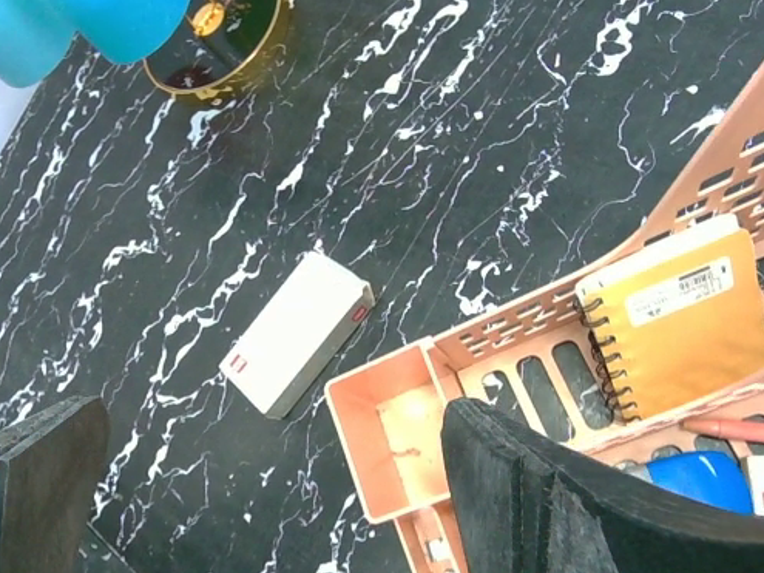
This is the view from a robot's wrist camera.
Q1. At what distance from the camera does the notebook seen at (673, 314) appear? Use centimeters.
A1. Approx. 30.8 centimeters

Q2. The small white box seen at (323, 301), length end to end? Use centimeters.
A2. Approx. 11.5 centimeters

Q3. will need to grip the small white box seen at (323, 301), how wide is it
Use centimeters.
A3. Approx. 6.0 centimeters

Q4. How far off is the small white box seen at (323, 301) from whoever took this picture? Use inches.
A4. Approx. 16.9 inches

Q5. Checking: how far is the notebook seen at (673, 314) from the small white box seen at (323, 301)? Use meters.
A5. Approx. 0.214 meters

